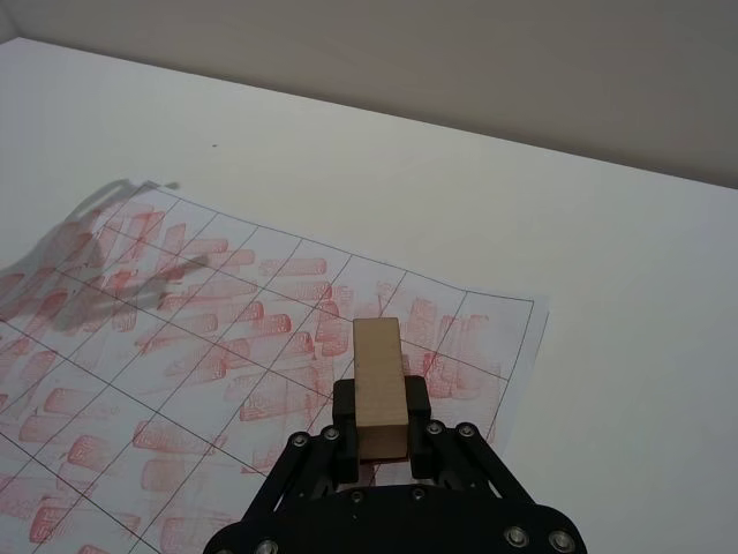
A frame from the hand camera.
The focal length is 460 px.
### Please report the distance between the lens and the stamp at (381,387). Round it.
6 in

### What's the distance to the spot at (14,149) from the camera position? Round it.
13 in

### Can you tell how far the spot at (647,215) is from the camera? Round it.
9 in

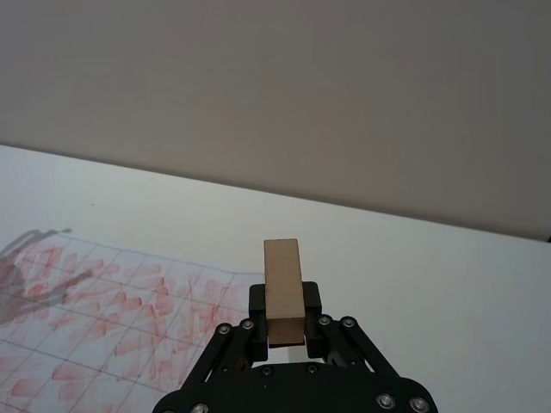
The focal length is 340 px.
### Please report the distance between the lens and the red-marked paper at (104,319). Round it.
11 in

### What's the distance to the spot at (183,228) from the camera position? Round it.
14 in

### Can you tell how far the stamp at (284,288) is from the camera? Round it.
6 in

